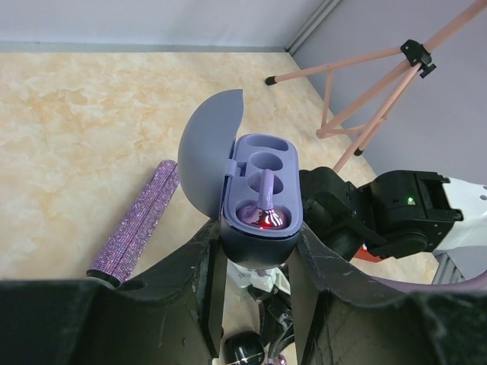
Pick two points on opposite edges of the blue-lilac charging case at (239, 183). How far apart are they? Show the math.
True span ≈ 4.4 cm
Edge pixels: (200, 211), (293, 147)
Span in the image = √((293 - 200)² + (211 - 147)²) = 113 px
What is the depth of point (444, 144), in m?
0.82
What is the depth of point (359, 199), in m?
0.36
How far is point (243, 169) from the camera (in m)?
0.12
